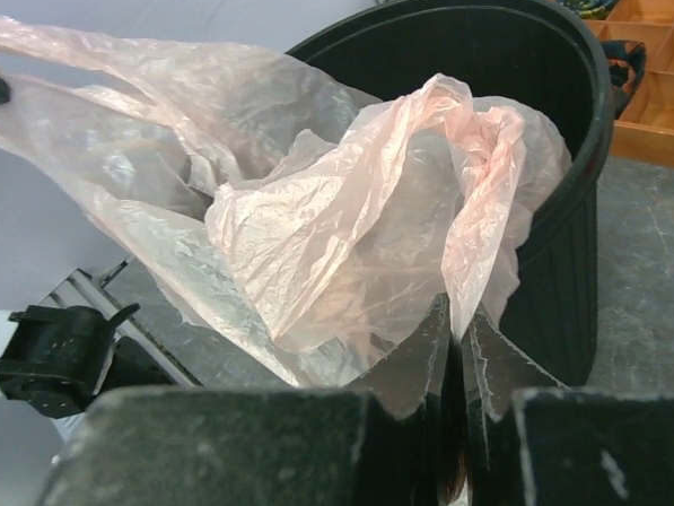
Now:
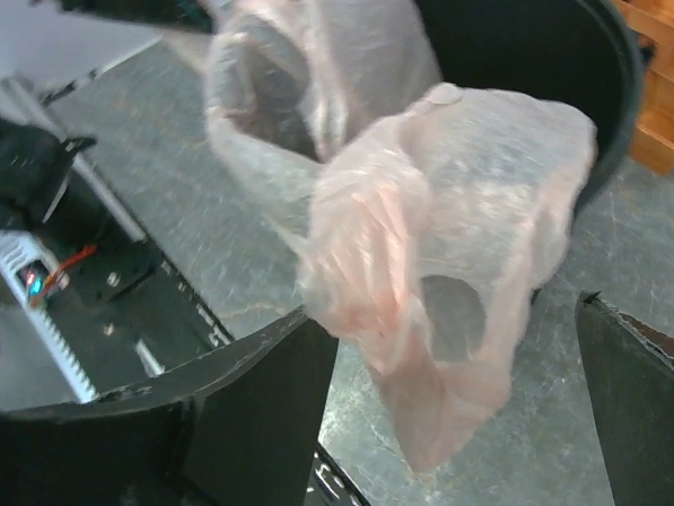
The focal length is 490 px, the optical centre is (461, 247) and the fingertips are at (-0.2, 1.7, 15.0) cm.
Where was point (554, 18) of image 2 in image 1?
[505, 41]
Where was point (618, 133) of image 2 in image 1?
[592, 121]
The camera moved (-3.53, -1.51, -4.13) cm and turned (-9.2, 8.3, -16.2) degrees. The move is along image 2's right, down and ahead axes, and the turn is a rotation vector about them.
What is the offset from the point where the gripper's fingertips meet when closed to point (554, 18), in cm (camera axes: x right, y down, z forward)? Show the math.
Same point in image 1: (505, 41)
Lens distortion: small
Corrected for the turn = (505, 41) rotated by (9.2, -8.3, 16.2) degrees = (507, -43)
Shift in y = -43 − 18 = -61 px
Pixels from centre = -43 − 247 = -290 px
Depth = (focal length × move down − pixels from centre × move ahead) / shift = (490 × (-1.51) − (-290) × (-4.13)) / (-61) = (-739.9 − 1197.7) / (-61) = -1937.6 / (-61) = 31.8 cm
Right of the camera ≈ 6.1 cm
Down from the camera ≈ -15.0 cm
Offset = (right, down, depth) − fingertips = (6.1, -15.0, 31.8) − (-0.2, 1.7, 15.0) = (6.3, -16.7, 16.8) cm
Would closing now pinch that exact spot? no
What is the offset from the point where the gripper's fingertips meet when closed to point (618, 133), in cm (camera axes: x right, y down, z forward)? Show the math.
Same point in image 1: (592, 121)
Lens distortion: small
Corrected for the turn = (592, 121) rotated by (9.2, -8.3, 16.2) degrees = (565, 73)
Shift in y = 73 − 133 = -60 px
Pixels from centre = 73 − 247 = -174 px
Depth = (focal length × move down − pixels from centre × move ahead) / shift = (490 × (-1.51) − (-174) × (-4.13)) / (-60) = (-739.9 − 718.62) / (-60) = -1458.52 / (-60) = 24.3 cm
Right of the camera = (x − centre x) × depth / focal length = (618 − 461) × 24.3 / 490 = 7.8 cm
Down from the camera = (y − centre y) × depth / focal length = (133 − 247) × 24.3 / 490 = -5.7 cm
Offset = (right, down, depth) − fingertips = (7.8, -5.7, 24.3) − (-0.2, 1.7, 15.0) = (8.0, -7.4, 9.3) cm
Would closing now pinch that exact spot? no
